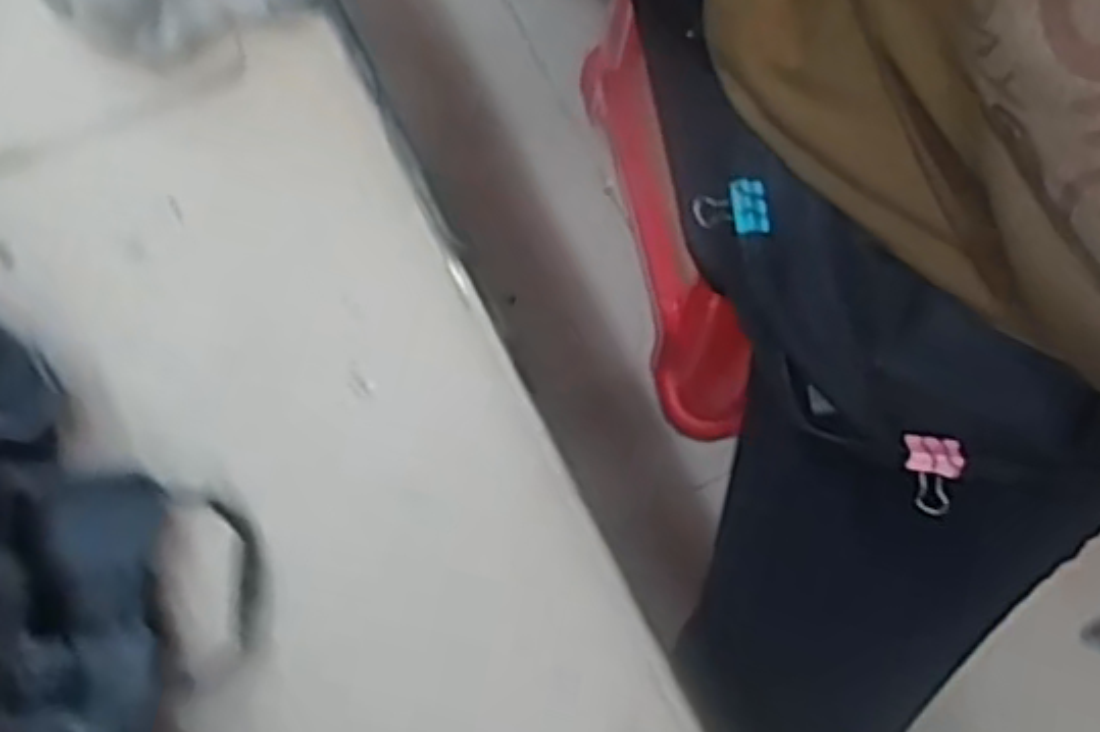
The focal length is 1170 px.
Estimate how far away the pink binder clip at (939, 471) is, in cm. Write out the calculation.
Edge pixels: (935, 436), (935, 518)
Real size ≈ 3.0 cm
Apparent size = 518 − 436 = 82 px
Depth = focal length × real size / apparent size = 1170 × 3.0 / 82 = 42.8 cm
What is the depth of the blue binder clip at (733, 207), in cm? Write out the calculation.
Edge pixels: (690, 207), (769, 207)
Real size ≈ 3.0 cm
Apparent size = 769 − 690 = 79 px
Depth = focal length × real size / apparent size = 1170 × 3.0 / 79 = 44.4 cm
